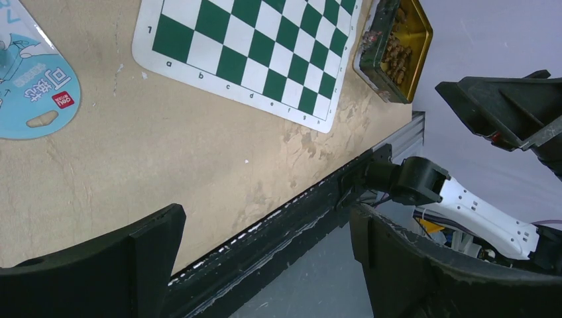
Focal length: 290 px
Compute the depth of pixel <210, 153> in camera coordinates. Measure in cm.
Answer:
35.1 centimeters or so.
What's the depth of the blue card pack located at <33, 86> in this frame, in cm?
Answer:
22.5 centimeters or so.
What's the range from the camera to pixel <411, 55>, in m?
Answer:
Looks like 0.624 meters.
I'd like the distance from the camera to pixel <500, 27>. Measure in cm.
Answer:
The camera is 58.8 centimeters from pixel <500, 27>.
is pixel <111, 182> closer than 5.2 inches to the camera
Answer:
no
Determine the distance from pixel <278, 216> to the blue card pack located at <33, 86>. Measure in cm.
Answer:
Straight line: 33.3 centimeters.
